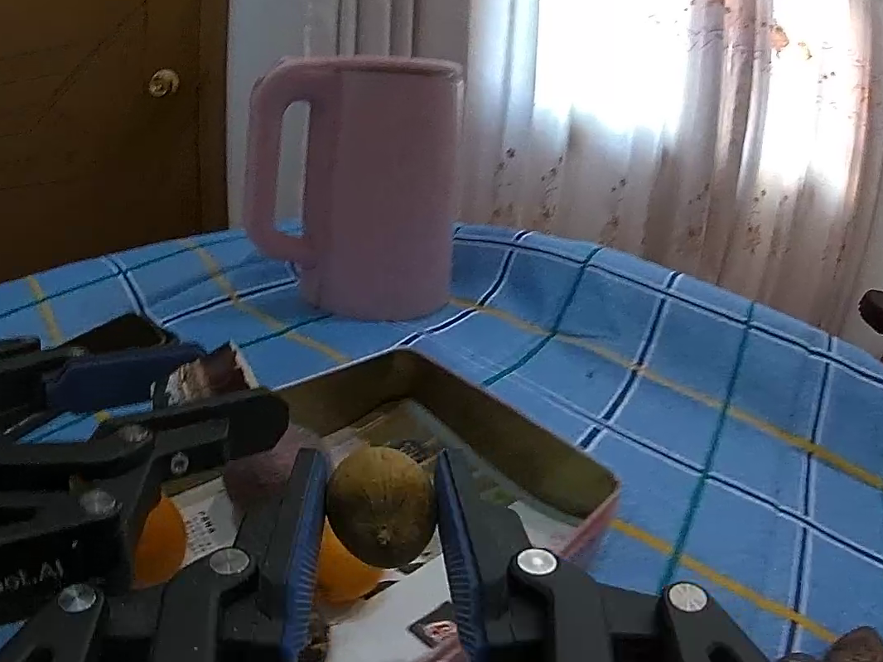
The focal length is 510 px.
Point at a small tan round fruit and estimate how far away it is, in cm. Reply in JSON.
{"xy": [381, 496], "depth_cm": 10.8}
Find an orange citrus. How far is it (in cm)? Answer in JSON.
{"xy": [161, 549], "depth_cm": 17.3}
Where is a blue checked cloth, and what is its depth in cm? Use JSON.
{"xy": [786, 478], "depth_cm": 23.9}
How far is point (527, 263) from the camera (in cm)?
45.3
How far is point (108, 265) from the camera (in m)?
0.417
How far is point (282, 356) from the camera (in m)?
0.354
